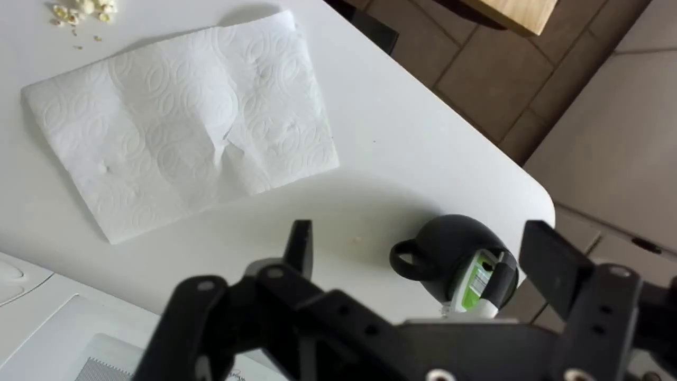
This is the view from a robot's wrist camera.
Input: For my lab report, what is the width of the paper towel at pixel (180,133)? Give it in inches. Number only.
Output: 7.0
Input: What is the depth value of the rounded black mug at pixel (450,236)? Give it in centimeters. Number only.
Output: 43.5
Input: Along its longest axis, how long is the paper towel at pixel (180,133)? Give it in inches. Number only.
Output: 10.8
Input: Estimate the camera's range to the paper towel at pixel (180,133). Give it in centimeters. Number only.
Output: 40.9
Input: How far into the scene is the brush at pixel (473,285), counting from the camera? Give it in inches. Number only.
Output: 16.1
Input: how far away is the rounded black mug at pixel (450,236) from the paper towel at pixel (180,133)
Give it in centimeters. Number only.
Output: 31.3
